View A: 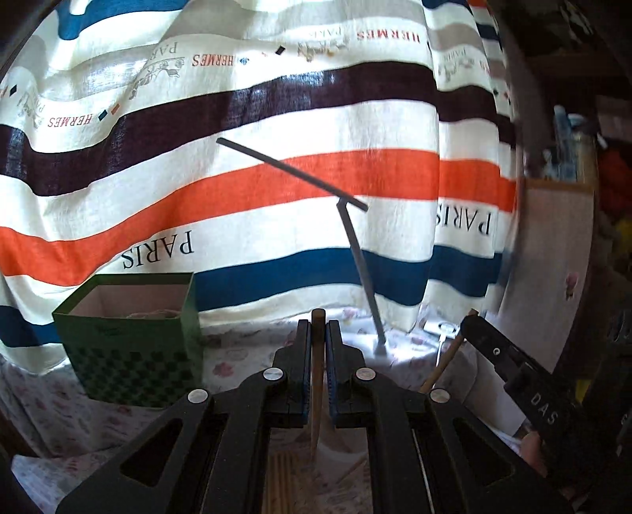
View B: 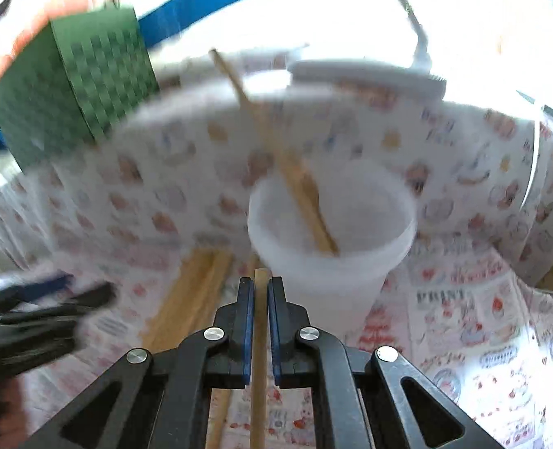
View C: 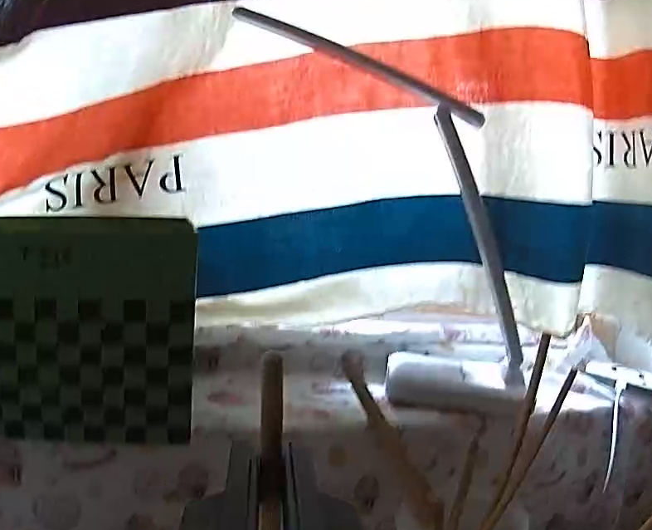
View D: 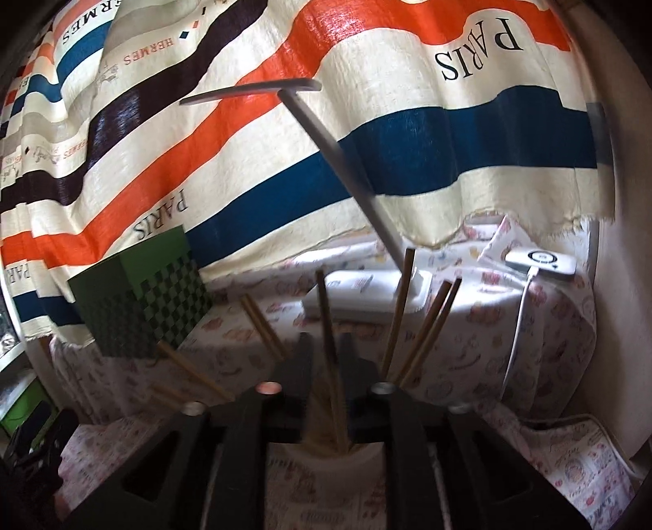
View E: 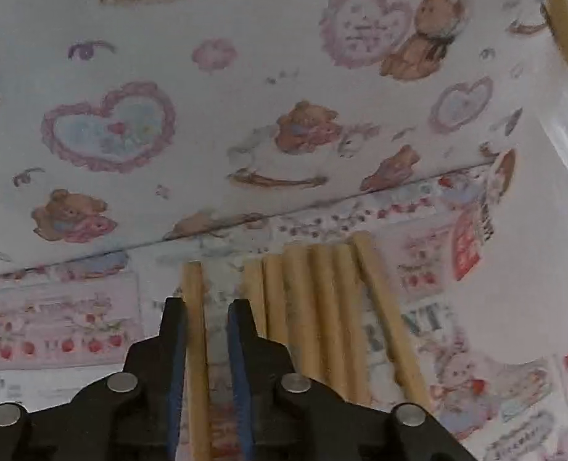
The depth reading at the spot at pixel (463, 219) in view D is 7.9 inches.
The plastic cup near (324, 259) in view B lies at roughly 4.3 inches from the camera.
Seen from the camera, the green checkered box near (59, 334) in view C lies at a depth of 10.3 inches.
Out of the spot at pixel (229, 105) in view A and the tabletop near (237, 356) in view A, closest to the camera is the spot at pixel (229, 105) in view A.
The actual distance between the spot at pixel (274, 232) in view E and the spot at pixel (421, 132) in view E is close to 2.9 inches.
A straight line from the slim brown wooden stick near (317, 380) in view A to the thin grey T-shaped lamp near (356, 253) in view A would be 8.8 inches long.
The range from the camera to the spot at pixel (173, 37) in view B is 8.7 inches.
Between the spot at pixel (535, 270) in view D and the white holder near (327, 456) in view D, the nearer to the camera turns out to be the white holder near (327, 456) in view D.
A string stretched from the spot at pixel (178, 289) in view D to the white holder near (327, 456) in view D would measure 10.2 inches.
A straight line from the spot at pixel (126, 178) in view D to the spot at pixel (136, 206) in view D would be 2.1 inches long.
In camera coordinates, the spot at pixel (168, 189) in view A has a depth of 10.6 inches.
